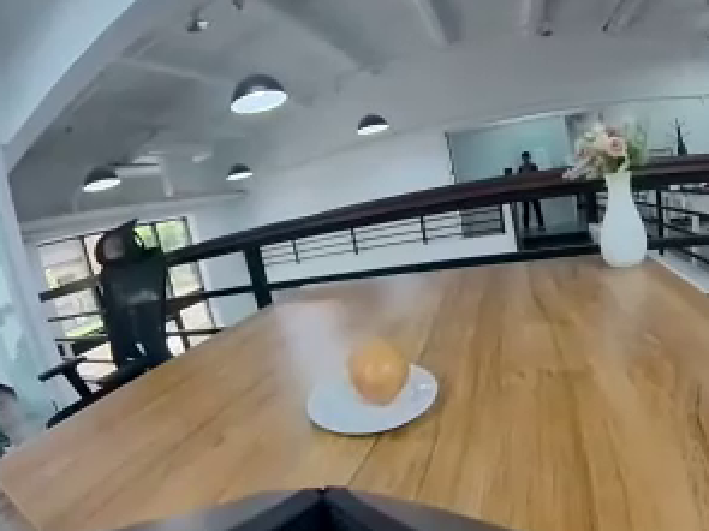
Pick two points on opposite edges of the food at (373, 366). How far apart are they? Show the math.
Actual size ≈ 6.8 cm
Opposite edges: (353, 350), (401, 390)
Size in the image = √((401 - 353)² + (390 - 350)²) = 62 px
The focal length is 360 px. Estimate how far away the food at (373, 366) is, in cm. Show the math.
Distance from the camera = focal length × actual size / size in the image = 360 × 6.8 / 62 = 39.5 cm
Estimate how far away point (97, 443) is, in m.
0.45
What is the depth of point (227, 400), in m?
0.51
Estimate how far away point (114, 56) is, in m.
1.61
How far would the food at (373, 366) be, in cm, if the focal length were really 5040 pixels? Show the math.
Distance from the camera = focal length × actual size / size in the image = 5040 × 6.8 / 62 = 552.8 cm
